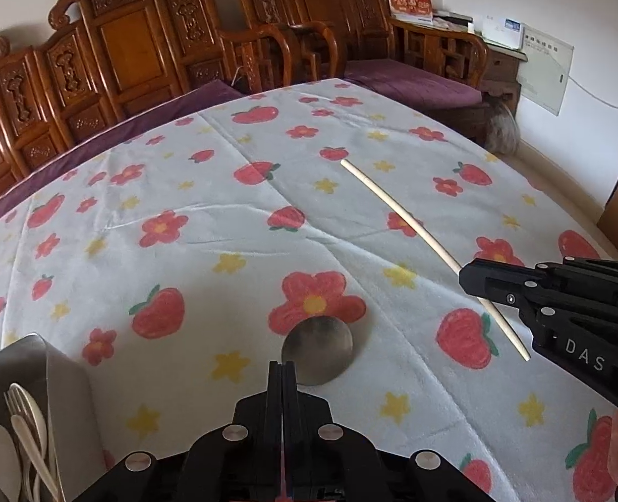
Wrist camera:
### In this image, which is closer: the metal holder at pixel (68, 385) or pixel (510, 92)?
(1) the metal holder at pixel (68, 385) (2) pixel (510, 92)
(1)

### Let me know the depth of the metal spoon at pixel (318, 350).
(1) 93 mm (2) 199 mm
(2)

### Give me the depth of pixel (198, 232).
(1) 288 mm (2) 580 mm
(1)

### Let me know the depth of pixel (303, 104).
(1) 992 mm (2) 512 mm
(2)

